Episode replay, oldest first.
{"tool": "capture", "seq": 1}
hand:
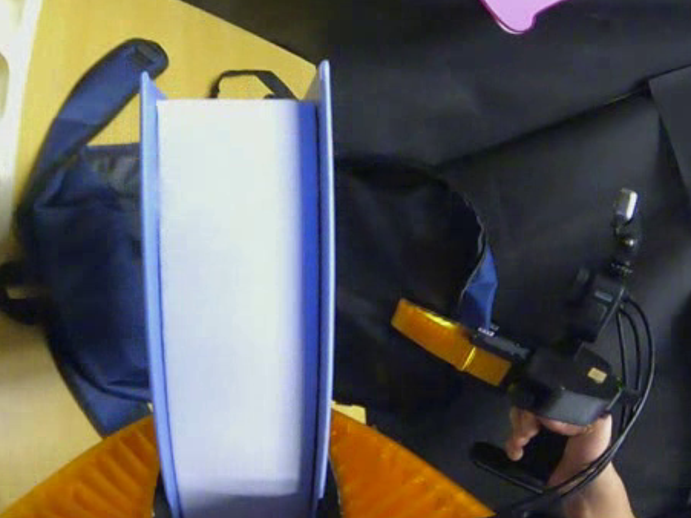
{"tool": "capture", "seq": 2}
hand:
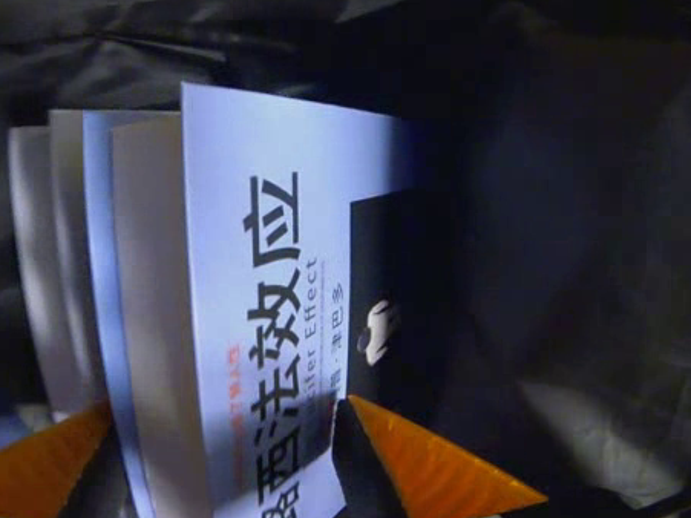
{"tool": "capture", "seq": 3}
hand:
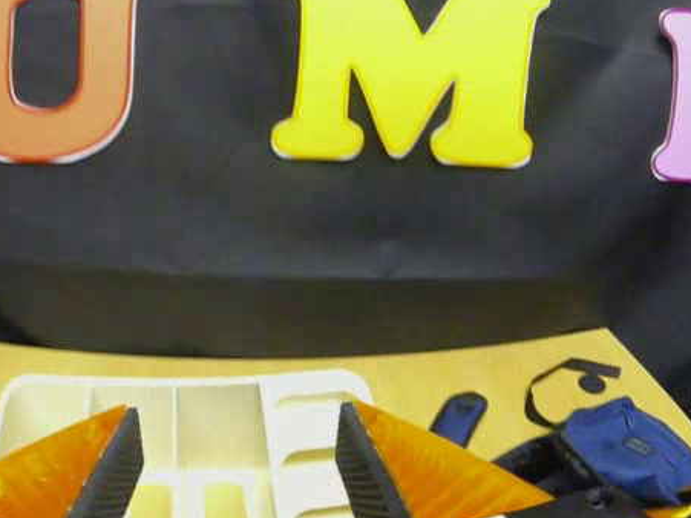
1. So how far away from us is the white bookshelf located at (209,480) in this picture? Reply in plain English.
Along the camera's viewing axis, the white bookshelf located at (209,480) is 0.480 metres out.
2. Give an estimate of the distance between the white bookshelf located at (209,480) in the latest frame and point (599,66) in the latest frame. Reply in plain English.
From the white bookshelf located at (209,480) in the latest frame to point (599,66) in the latest frame it is 0.727 metres.
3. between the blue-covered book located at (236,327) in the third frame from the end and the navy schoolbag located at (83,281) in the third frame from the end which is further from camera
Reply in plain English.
Seen from the camera, of the blue-covered book located at (236,327) in the third frame from the end and the navy schoolbag located at (83,281) in the third frame from the end the further one is the navy schoolbag.
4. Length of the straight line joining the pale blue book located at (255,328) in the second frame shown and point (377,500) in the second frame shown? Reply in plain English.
Taking depth into account, the pale blue book located at (255,328) in the second frame shown and point (377,500) in the second frame shown are 0.051 metres apart.
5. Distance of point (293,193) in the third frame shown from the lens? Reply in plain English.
The z-distance from the camera to point (293,193) in the third frame shown is 0.562 metres.
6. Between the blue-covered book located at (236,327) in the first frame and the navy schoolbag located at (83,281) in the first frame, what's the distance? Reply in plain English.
Measured point to point, the blue-covered book located at (236,327) in the first frame and the navy schoolbag located at (83,281) in the first frame are 0.346 metres apart.
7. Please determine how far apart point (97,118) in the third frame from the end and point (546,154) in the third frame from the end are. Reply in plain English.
In the real scene, point (97,118) in the third frame from the end and point (546,154) in the third frame from the end are separated by 0.805 metres, point to point.
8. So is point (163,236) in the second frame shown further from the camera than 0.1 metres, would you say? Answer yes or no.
No.
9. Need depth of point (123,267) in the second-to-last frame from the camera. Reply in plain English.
The distance from the camera to point (123,267) in the second-to-last frame is 0.089 metres.
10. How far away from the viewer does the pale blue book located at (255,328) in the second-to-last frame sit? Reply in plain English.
In camera coordinates, the pale blue book located at (255,328) in the second-to-last frame has a depth of 0.099 metres.
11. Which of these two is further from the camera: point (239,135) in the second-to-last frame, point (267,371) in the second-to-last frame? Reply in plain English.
Measured from the camera, the farther of point (239,135) in the second-to-last frame and point (267,371) in the second-to-last frame is point (267,371) in the second-to-last frame.
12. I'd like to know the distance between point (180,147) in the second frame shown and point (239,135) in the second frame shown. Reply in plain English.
A string stretched from point (180,147) in the second frame shown to point (239,135) in the second frame shown would measure 0.014 metres.
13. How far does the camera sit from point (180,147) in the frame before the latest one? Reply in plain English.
Seen from the camera, point (180,147) in the frame before the latest one lies at a depth of 0.075 metres.
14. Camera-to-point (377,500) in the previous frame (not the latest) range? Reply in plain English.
The distance from the camera to point (377,500) in the previous frame (not the latest) is 0.093 metres.
